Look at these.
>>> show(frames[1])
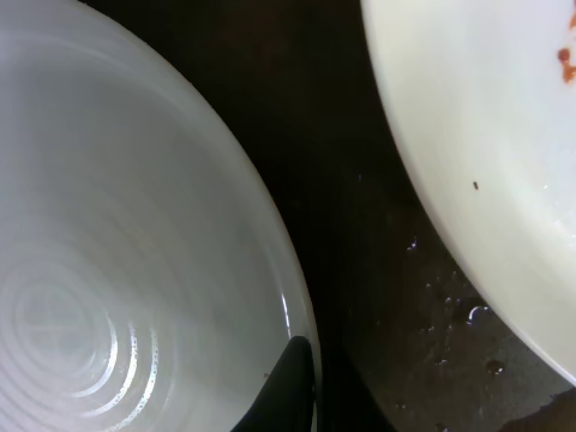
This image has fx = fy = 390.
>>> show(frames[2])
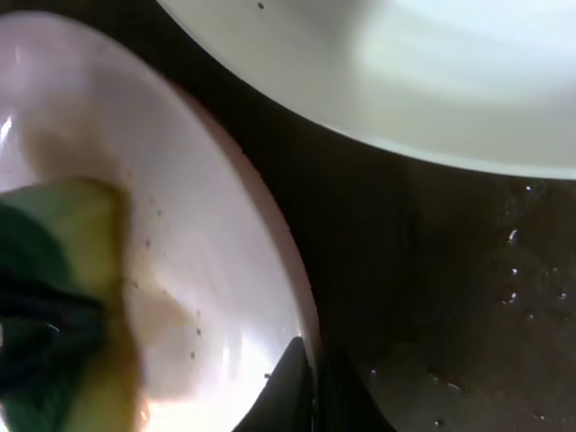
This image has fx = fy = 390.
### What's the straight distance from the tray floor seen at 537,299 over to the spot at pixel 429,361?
2.9 centimetres

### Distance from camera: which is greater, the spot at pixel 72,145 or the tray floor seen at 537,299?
the spot at pixel 72,145

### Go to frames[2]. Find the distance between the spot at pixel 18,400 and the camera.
12.9 centimetres

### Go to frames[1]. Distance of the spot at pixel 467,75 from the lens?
6.6 centimetres

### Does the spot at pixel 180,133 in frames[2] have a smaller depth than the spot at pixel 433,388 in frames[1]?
no

